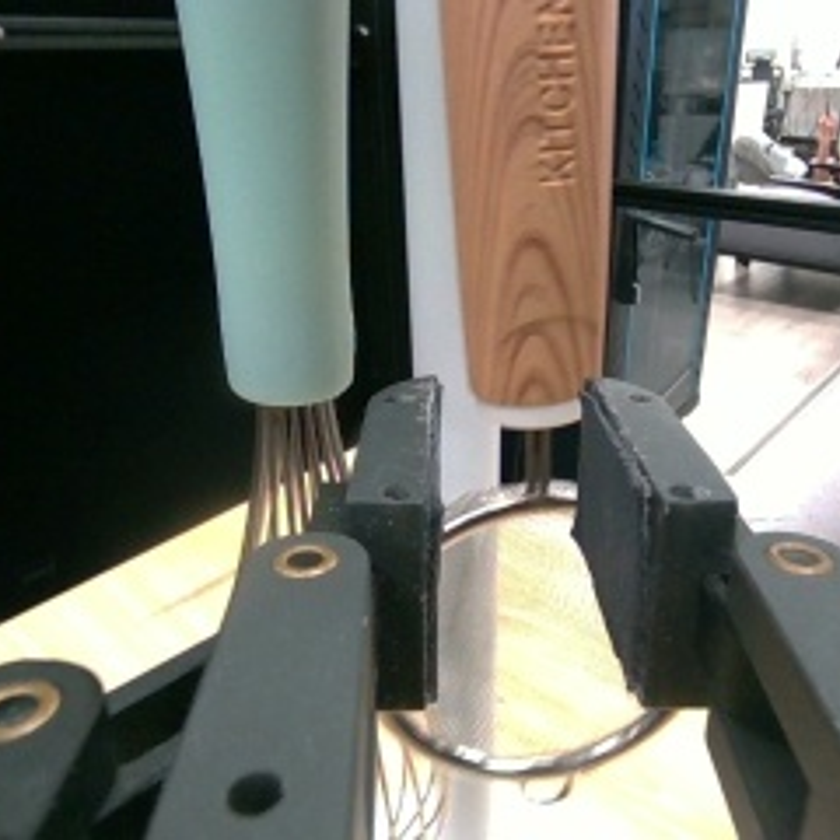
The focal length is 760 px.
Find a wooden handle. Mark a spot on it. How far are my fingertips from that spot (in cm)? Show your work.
Where the fingertips would meet: pixel (527, 464), depth ≈ 11.2 cm
Wooden handle: pixel (533, 194), depth ≈ 11.1 cm
Forward = object depth - fingertip depth = 11.1 - 11.2 = -0.1 cm
Right of the fingertips ≈ 0.1 cm
Down from the fingertips ≈ -3.9 cm
Total distance = √(forward² + right² + down²) = √((-0.1)² + 0.1² + (-3.9)²) = 3.9 cm
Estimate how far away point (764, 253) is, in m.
2.88
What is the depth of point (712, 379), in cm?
250.2
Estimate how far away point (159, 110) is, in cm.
112.6
